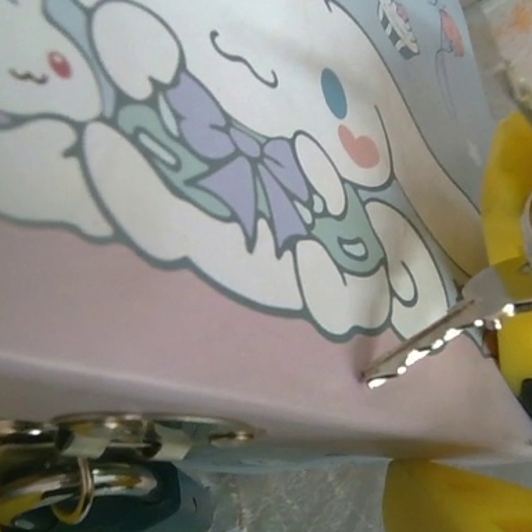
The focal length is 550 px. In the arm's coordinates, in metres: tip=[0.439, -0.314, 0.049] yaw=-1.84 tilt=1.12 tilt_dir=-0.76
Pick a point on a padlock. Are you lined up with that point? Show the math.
Padlock: at (119, 513)
Spot straight below the gripper: (215, 481)
Gap right in the image ≈ -0.020 m
Gap up in the image ≈ -0.007 m
Image right, in the arm's axes = (cos(yaw), sin(yaw)) = (cos(-1.84), sin(-1.84)) = (-0.266, -0.964)
Image up, in the arm's axes = (-sin(yaw), cos(yaw)) = (0.964, -0.266)
Move = gap right × image right + gap up × image up = -0.020 × (-0.266, -0.964) + (-0.007) × (0.964, -0.266) = (-0.001, 0.021) m
New position = tip + move = (0.439, -0.314) + (-0.001, 0.021) = (0.438, -0.293) m
Distance to move = √((-0.001)² + 0.021²) = 0.021 m
Lined up (within 0.02 m)? 0.021 ≥ 0.02, so no
